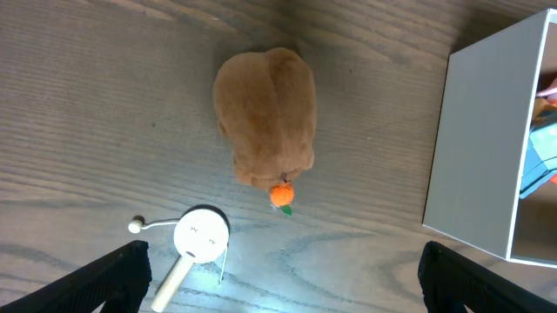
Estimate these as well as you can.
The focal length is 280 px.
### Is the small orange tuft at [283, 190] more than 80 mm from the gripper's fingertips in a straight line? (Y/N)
Y.

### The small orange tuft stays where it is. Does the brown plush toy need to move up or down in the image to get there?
Down.

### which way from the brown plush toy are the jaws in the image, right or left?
Right.

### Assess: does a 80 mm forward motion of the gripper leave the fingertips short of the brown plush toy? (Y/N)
Y.

